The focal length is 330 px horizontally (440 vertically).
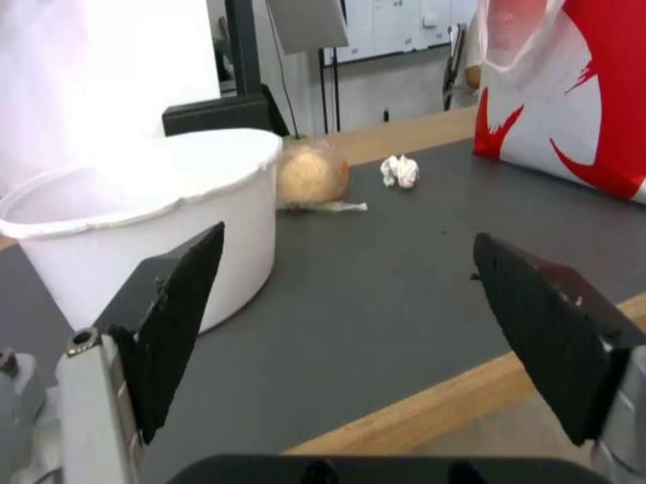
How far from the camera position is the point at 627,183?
346 mm

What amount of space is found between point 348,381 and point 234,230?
108mm

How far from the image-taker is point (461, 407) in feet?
0.612

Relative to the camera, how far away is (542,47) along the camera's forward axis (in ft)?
1.225

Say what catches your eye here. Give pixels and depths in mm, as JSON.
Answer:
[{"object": "bowl", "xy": [149, 214], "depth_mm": 183}]

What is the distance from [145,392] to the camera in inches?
2.97

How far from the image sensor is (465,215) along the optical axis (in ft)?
1.222

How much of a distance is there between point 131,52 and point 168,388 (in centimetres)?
77.6

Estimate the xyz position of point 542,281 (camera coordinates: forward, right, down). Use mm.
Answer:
(88, 60, 8)

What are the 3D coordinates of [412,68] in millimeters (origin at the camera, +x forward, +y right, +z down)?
(3052, 850, -1236)

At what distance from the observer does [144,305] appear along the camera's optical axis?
0.080m

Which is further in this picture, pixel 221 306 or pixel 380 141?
pixel 380 141

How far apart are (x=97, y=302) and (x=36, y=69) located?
0.697 metres

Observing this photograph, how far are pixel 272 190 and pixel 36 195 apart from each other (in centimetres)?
20.4

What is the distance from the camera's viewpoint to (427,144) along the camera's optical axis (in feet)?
2.050

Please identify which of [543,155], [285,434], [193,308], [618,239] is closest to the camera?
[193,308]

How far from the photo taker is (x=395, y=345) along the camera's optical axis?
0.218 metres

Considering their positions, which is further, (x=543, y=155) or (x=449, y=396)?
(x=543, y=155)
